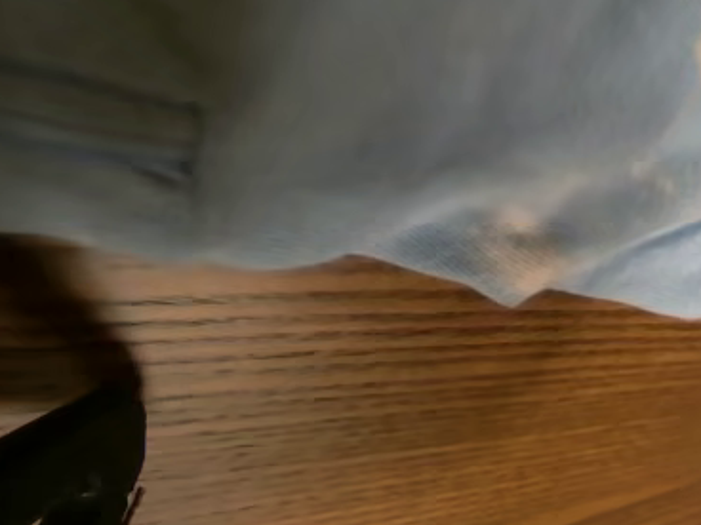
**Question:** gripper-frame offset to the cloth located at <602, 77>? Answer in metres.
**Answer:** I'd say 0.028 metres to the right, 0.045 metres up and 0.031 metres forward.

